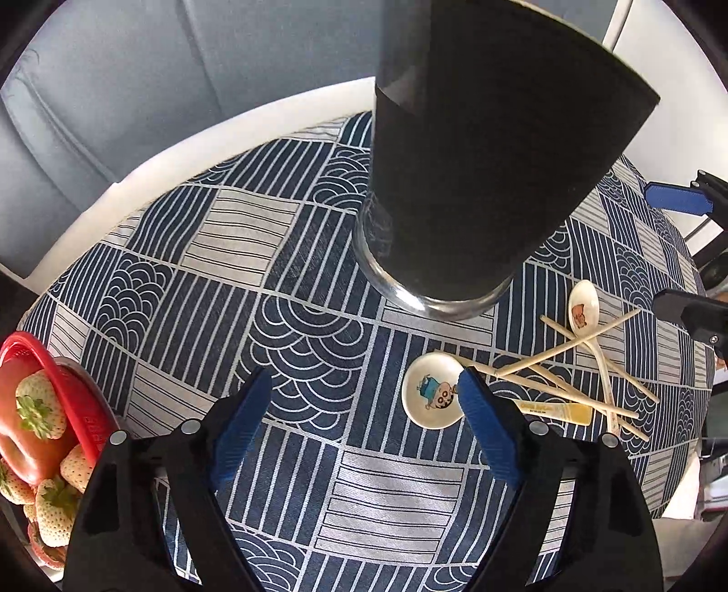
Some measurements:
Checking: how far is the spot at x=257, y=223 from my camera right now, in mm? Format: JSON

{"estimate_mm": 185}

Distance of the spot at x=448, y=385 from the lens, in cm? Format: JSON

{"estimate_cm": 14.9}

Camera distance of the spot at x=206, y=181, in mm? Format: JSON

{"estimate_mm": 199}

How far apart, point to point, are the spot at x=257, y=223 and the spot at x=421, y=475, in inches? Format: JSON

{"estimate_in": 7.6}

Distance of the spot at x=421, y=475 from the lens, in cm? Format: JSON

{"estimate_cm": 13.1}

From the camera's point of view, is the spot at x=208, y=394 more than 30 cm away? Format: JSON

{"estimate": false}

